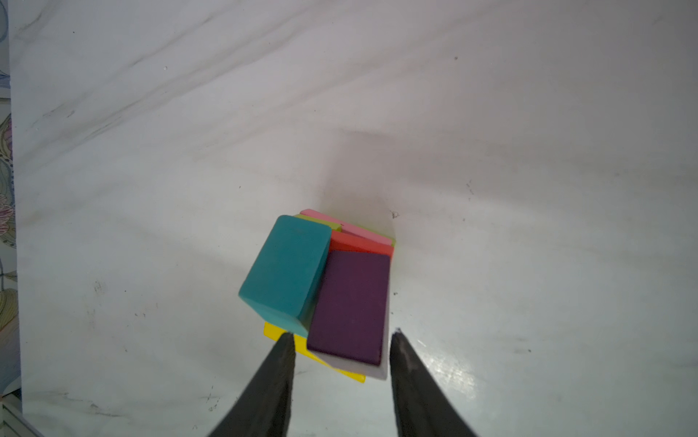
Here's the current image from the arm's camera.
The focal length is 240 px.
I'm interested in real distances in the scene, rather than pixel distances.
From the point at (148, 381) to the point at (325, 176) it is 29.9 centimetres.
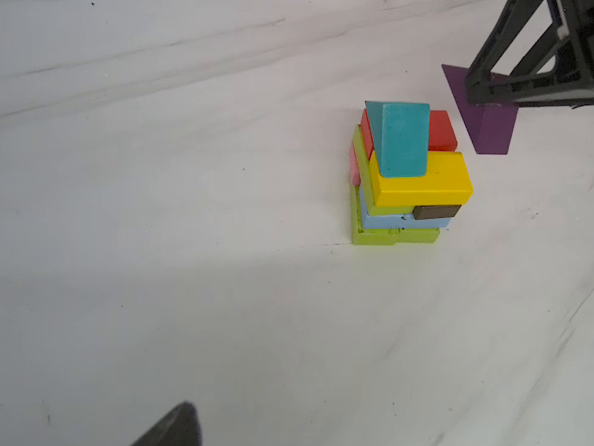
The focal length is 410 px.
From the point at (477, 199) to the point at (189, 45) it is 26.7 centimetres.
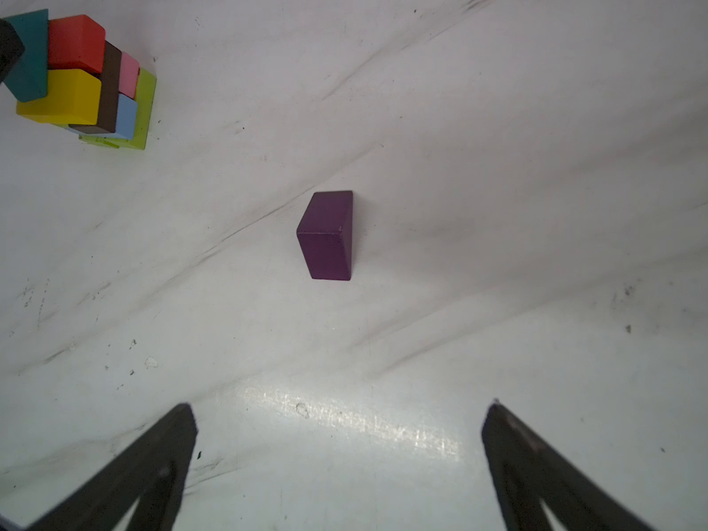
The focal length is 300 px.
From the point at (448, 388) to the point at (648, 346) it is 10.5 centimetres.
